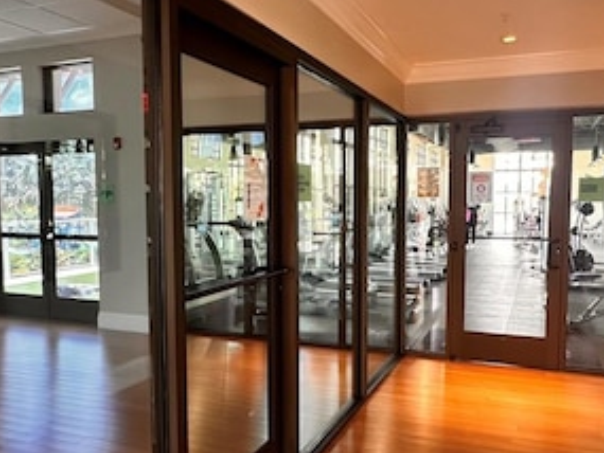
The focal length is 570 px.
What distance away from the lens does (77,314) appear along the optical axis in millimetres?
5557

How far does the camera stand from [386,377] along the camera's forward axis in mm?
4950

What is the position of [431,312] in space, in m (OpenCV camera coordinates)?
(1.42, 0.94, 6.04)

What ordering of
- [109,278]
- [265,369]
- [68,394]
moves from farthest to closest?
[109,278], [68,394], [265,369]

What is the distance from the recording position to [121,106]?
14.1ft

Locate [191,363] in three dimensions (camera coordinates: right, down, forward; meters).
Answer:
(-0.47, 0.60, 2.46)

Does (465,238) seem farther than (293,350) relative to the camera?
Yes

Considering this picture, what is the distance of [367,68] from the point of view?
13.6 feet

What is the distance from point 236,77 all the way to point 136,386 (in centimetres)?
235

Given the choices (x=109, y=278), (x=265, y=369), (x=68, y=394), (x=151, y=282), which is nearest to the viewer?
(x=151, y=282)

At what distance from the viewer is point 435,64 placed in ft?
16.7

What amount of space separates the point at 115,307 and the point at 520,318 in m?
3.74

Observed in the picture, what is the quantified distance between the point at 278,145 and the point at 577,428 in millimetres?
2826

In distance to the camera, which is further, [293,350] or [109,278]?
[109,278]

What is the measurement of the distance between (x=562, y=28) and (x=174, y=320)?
3525 mm

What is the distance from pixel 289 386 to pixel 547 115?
341 centimetres

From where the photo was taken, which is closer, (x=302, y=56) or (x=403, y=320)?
(x=302, y=56)

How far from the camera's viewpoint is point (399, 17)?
3835 millimetres

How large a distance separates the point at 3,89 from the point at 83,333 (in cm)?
237

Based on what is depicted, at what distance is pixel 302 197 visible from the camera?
3376 mm

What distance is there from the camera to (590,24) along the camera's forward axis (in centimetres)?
391

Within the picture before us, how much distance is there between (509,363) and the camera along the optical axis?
523 centimetres

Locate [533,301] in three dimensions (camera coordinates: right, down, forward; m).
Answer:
(2.20, 0.72, 5.22)
